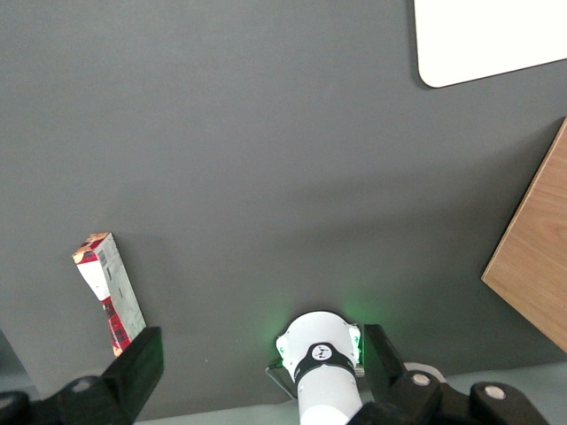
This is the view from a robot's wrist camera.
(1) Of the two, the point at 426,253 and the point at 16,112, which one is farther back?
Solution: point at 426,253
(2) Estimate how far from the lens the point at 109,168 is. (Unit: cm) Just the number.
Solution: 62.2
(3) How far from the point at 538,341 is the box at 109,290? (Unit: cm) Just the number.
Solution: 96.3
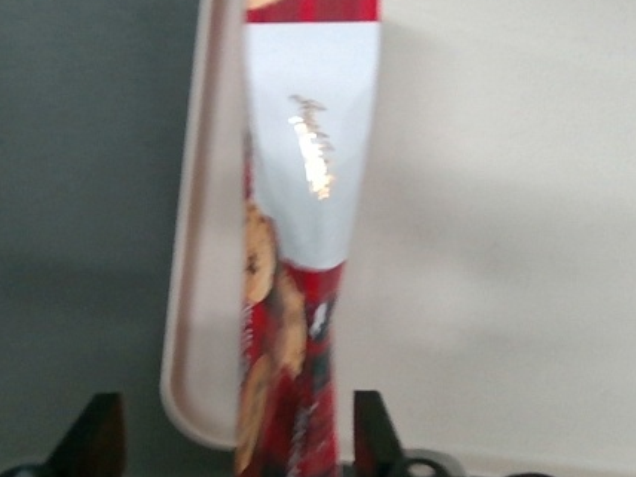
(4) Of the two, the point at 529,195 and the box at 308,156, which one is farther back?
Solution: point at 529,195
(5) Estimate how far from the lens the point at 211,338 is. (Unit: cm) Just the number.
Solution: 28.7
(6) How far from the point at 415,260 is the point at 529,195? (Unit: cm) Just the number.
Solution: 6.3
